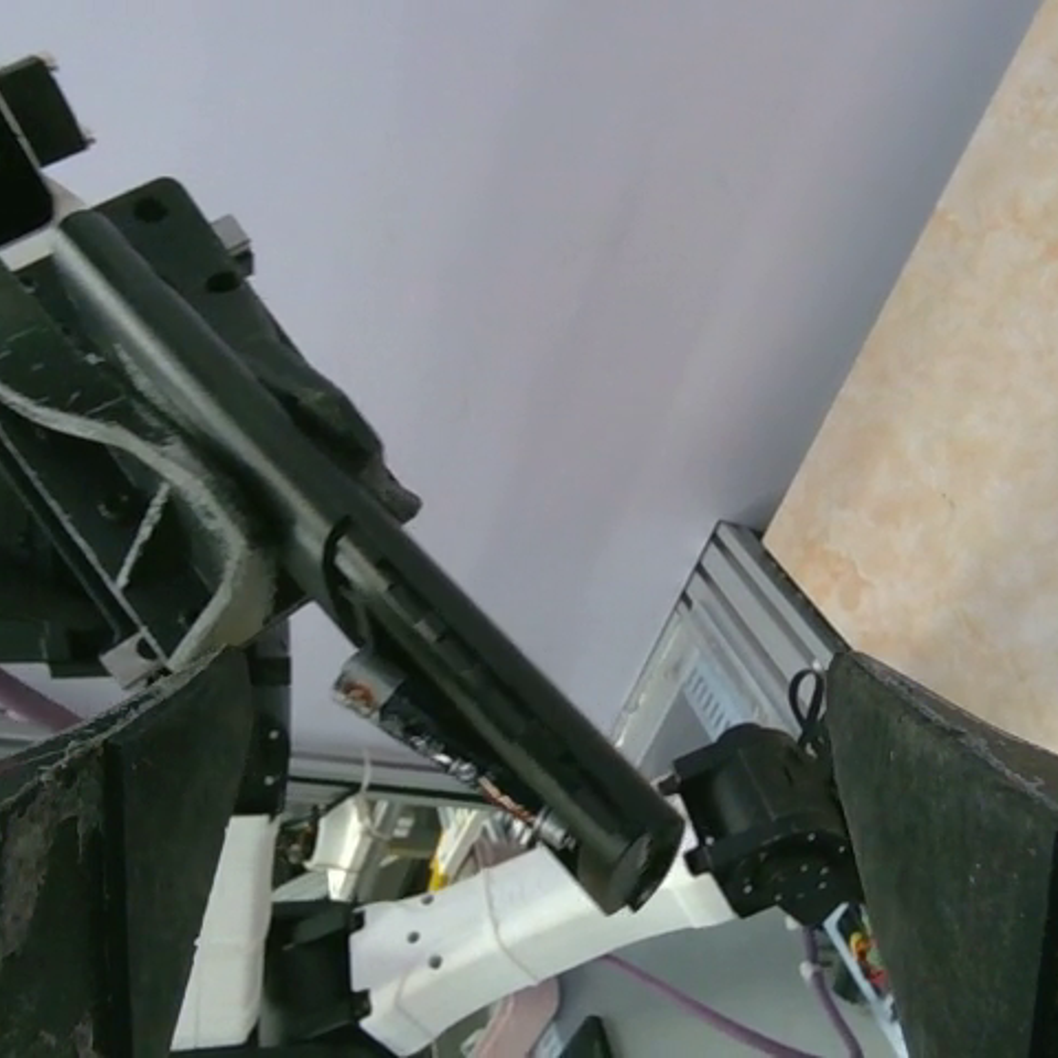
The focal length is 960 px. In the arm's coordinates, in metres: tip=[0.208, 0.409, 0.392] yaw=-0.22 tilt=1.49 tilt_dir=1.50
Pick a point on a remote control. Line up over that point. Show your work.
Remote control: pixel (492, 666)
Spot straight below the gripper: (537, 666)
Gap right in the image ≈ 0.018 m (measured in the arm's xy plane; from this camera angle, the point appears left of the landing spot)
Gap up in the image ≈ -0.009 m
Image right, in the arm's axes = (cos(yaw), sin(yaw)) = (cos(-0.22), sin(-0.22)) = (0.976, -0.218)
Image up, in the arm's axes = (-sin(yaw), cos(yaw)) = (0.218, 0.976)
Move = gap right × image right + gap up × image up = 0.018 × (0.976, -0.218) + (-0.009) × (0.218, 0.976) = (0.016, -0.013) m
New position = tip + move = (0.208, 0.409) + (0.016, -0.013) = (0.224, 0.396) m
Distance to move = √(0.016² + (-0.013)²) = 0.021 m
Lined up already (within 0.02 m)? 0.021 ≥ 0.02, so no
